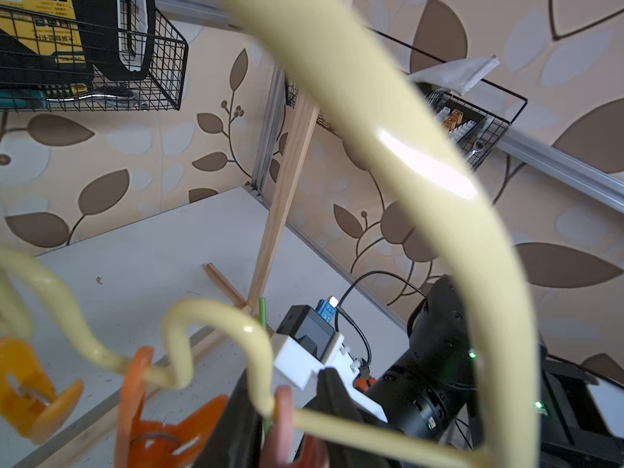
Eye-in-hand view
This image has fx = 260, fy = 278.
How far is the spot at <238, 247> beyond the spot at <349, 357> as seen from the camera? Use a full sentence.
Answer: How much farther the spot at <238, 247> is than the spot at <349, 357> from the camera: 42.3 centimetres.
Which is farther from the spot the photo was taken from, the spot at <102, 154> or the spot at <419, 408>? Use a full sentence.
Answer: Between the spot at <102, 154> and the spot at <419, 408>, the greater distance from the camera belongs to the spot at <102, 154>.
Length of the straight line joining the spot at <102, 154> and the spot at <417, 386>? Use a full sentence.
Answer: The segment joining the spot at <102, 154> and the spot at <417, 386> has a length of 59.5 centimetres.
